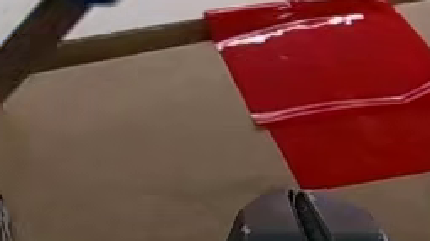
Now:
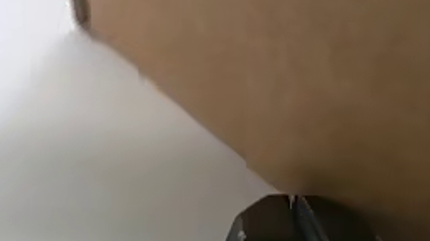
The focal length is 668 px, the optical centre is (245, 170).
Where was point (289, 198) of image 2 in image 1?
on the gripper
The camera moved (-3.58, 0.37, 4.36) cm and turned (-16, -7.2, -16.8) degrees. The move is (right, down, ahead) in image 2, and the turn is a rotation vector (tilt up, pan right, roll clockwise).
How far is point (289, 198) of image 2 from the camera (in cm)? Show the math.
Match in image 1: it moves with the camera, so can't triangulate
Estimated depth ≈ 8.1 cm
